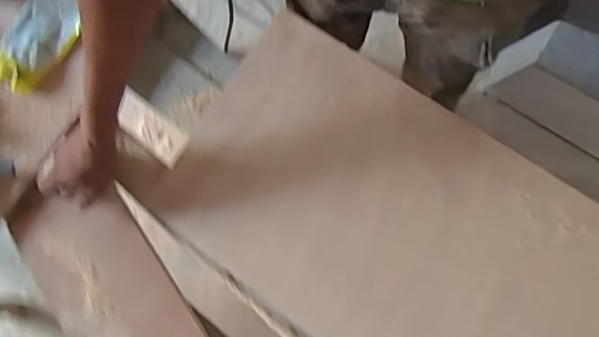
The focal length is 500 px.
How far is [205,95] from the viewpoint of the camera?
26.10 inches

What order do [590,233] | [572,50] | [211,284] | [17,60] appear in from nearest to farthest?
[17,60] → [590,233] → [572,50] → [211,284]

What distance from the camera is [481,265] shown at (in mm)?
661

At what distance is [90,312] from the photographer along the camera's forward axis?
62.3 cm

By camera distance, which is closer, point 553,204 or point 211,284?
point 553,204

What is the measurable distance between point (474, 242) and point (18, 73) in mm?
609

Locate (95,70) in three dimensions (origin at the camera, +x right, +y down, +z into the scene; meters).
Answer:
(-0.200, -0.095, 0.458)

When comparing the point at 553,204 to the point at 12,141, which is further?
the point at 553,204

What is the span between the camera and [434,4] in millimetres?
606

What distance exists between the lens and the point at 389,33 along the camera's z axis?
1.28 m

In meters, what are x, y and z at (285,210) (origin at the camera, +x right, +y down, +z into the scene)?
(-0.021, 0.050, 0.637)

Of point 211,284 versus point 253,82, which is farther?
point 211,284

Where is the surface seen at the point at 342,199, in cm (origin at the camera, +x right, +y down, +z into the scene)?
(5.0, 3.7, 65.4)

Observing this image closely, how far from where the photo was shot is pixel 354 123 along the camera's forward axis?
0.67 meters

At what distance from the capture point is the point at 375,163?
0.67 m

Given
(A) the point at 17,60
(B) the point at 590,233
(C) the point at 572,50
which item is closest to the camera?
(A) the point at 17,60

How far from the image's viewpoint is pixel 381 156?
0.67 metres

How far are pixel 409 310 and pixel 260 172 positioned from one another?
24.1cm

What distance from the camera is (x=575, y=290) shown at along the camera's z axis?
2.157 ft

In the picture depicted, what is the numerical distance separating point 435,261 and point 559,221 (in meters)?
0.16

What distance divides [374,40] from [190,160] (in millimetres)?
785

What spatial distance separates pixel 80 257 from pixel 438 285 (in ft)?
1.46

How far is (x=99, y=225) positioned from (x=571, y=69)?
3.101 feet
